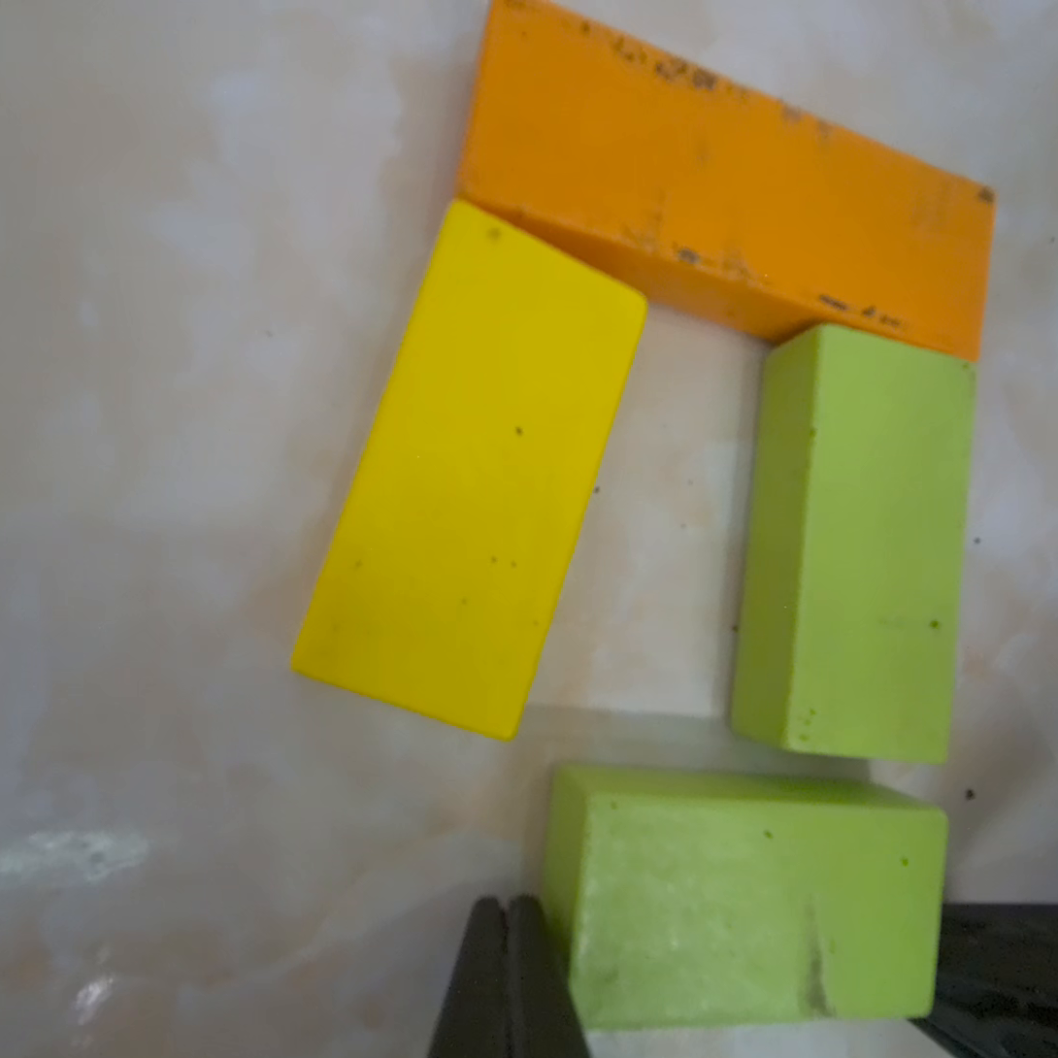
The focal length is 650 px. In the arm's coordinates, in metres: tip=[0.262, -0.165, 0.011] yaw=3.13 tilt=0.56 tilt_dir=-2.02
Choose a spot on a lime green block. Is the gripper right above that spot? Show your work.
Lime green block: at (844, 669)
Where the gripper would land: (505, 927)
Gap right in the image ≈ 0.048 m
Gap up in the image ≈ 0.037 m
Image right, in the arm's axes = (cos(yaw), sin(yaw)) = (cos(3.13), sin(3.13)) = (-1.000, 0.012)
Image up, in the arm's axes = (-sin(yaw), cos(yaw)) = (-0.012, -1.000)
Move = gap right × image right + gap up × image up = 0.048 × (-1.000, 0.012) + 0.037 × (-0.012, -1.000) = (-0.048, -0.036) m
Goal = tip + move = (0.262, -0.165) + (-0.048, -0.036) = (0.214, -0.201) m
Length of the move = √((-0.048)² + (-0.036)²) = 0.060 m
Lined up (within 0.02 m)? 0.060 ≥ 0.02, so no
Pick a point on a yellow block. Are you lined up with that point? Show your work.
Yellow block: at (476, 475)
Where the gripper would land: (505, 927)
Gap right in the image ≈ -0.008 m
Gap up in the image ≈ 0.062 m
Image right, in the arm's axes = (cos(yaw), sin(yaw)) = (cos(3.13), sin(3.13)) = (-1.000, 0.012)
Image up, in the arm's axes = (-sin(yaw), cos(yaw)) = (-0.012, -1.000)
Move = gap right × image right + gap up × image up = -0.008 × (-1.000, 0.012) + 0.062 × (-0.012, -1.000) = (0.007, -0.062) m
Goal = tip + move = (0.262, -0.165) + (0.007, -0.062) = (0.269, -0.227) m
Length of the move = √(0.007² + (-0.062)²) = 0.062 m
Lined up (within 0.02 m)? 0.062 ≥ 0.02, so no
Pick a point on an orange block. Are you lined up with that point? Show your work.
Orange block: at (767, 220)
Where the gripper would land: (505, 927)
Gap right in the image ≈ 0.036 m
Gap up in the image ≈ 0.098 m
Image right, in the arm's axes = (cos(yaw), sin(yaw)) = (cos(3.13), sin(3.13)) = (-1.000, 0.012)
Image up, in the arm's axes = (-sin(yaw), cos(yaw)) = (-0.012, -1.000)
Move = gap right × image right + gap up × image up = 0.036 × (-1.000, 0.012) + 0.098 × (-0.012, -1.000) = (-0.037, -0.098) m
Goal = tip + move = (0.262, -0.165) + (-0.037, -0.098) = (0.225, -0.263) m
Length of the move = √((-0.037)² + (-0.098)²) = 0.105 m
Lined up (within 0.02 m)? 0.105 ≥ 0.02, so no
